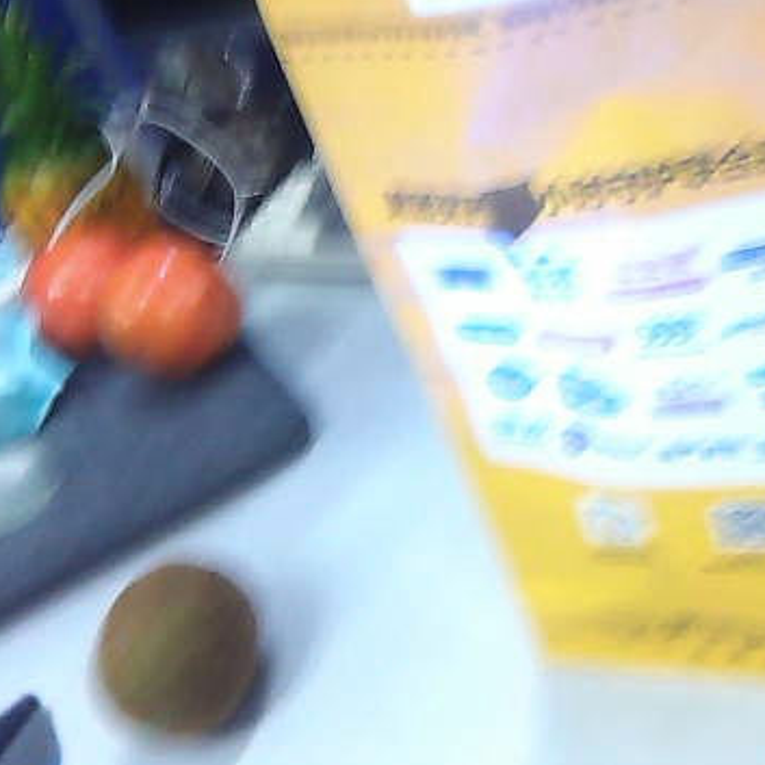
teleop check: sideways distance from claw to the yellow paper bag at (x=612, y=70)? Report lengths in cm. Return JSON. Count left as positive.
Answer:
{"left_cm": -2.4}
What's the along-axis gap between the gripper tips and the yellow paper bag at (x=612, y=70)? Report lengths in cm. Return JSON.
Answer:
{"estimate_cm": 14.7}
